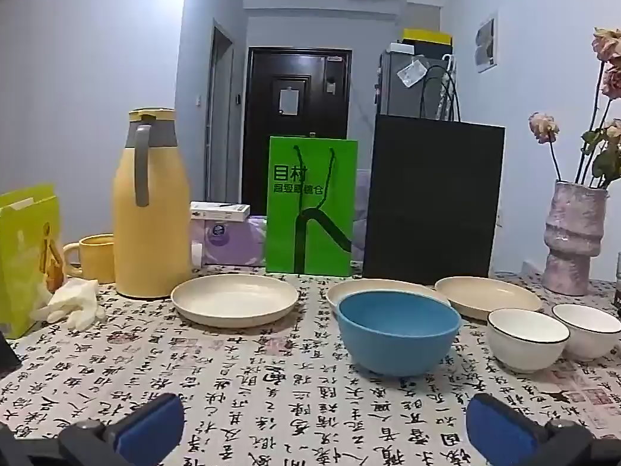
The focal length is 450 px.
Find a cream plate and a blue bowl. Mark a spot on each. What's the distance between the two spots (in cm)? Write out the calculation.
Cream plate: at (231, 301), depth ≈ 74.3 cm
Blue bowl: at (402, 344), depth ≈ 47.9 cm
Gap across the image ≈ 24.8 cm
Depth gap = 74.3 - 47.9 = 26.4 cm
Total distance = sqrt(gap across the image^2 + depth gap^2) = sqrt(24.8^2 + 26.4^2) = 36.2 cm
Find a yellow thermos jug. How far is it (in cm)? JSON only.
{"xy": [151, 191], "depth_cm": 67.9}
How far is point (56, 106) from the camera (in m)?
2.819
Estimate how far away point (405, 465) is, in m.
0.379
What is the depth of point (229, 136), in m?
4.717
